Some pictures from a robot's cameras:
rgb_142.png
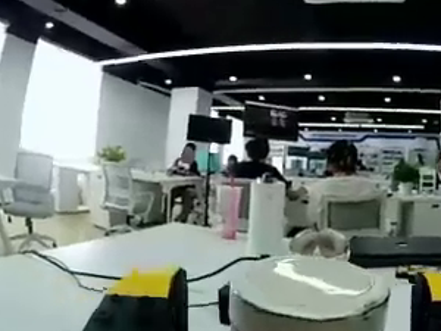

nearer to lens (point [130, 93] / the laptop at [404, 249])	The laptop at [404, 249].
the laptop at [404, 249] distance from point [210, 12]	3.64 meters.
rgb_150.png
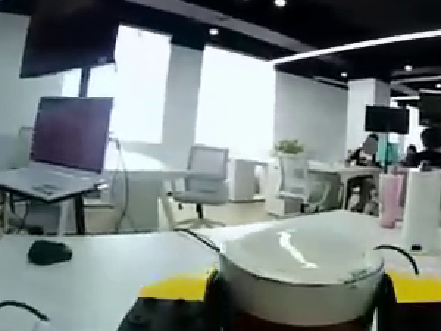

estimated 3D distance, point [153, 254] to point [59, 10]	0.80 meters.
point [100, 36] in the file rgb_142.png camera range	4.16 meters.
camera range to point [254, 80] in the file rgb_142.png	5.61 meters.
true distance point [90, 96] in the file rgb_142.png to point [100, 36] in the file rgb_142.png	1.22 meters.
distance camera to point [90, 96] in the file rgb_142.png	5.04 meters.
